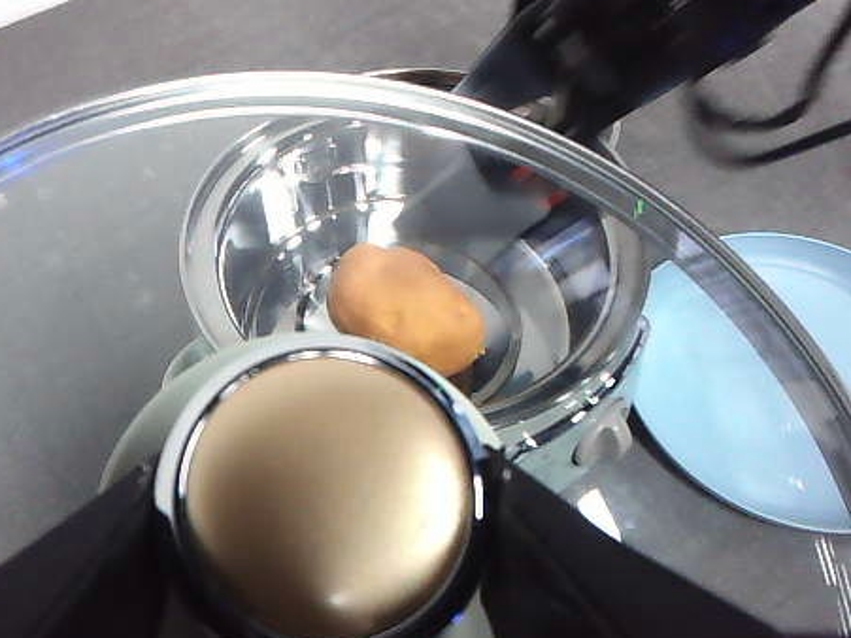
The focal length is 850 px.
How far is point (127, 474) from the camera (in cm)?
11.9
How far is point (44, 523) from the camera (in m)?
0.509
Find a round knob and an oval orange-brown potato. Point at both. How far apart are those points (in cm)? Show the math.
Round knob: at (329, 499), depth ≈ 10.6 cm
Oval orange-brown potato: at (391, 297), depth ≈ 46.6 cm
Gap in the image plane ≈ 4.6 cm
Depth gap = 46.6 − 10.6 = 36.0 cm
Straight-line distance = √(gap in the image plane² + depth gap²) = √(4.6² + 36.0²) = 36.3 cm
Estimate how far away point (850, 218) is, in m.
0.594
